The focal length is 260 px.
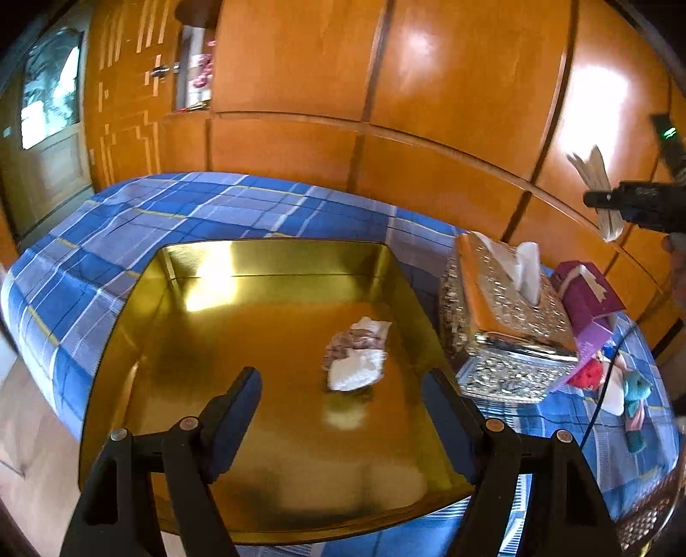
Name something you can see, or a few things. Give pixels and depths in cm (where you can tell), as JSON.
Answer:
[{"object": "gold tray", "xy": [128, 342], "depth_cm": 18.5}, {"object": "purple box", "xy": [587, 300]}, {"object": "teal plush", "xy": [636, 394]}, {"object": "blue plaid bedspread", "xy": [172, 209], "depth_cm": 41.2}, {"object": "silver tissue box", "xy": [506, 325], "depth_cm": 16.9}, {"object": "brown scrunchie", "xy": [341, 344], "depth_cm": 20.4}]

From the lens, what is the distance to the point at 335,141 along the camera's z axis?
0.483 metres

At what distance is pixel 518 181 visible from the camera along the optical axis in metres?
0.429

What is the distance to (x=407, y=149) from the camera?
460mm

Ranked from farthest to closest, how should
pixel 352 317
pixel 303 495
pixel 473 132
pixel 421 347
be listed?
pixel 473 132, pixel 352 317, pixel 421 347, pixel 303 495

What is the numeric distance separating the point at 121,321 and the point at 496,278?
13.39 inches

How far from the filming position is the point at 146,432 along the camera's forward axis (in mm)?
157

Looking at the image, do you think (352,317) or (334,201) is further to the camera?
(334,201)

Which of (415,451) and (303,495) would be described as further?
(415,451)

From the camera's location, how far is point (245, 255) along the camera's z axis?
0.948 ft

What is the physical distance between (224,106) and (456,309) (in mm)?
646

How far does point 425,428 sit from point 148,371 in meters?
0.262

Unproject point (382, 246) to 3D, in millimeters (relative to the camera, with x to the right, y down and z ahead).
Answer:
(49, -63, 306)

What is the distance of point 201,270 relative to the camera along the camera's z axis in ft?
0.943

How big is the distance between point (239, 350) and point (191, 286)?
0.376ft

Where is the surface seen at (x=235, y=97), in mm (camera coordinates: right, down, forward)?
(-242, -464, 438)

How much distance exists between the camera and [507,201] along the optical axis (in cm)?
46.6

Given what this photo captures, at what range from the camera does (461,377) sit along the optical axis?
0.196 metres
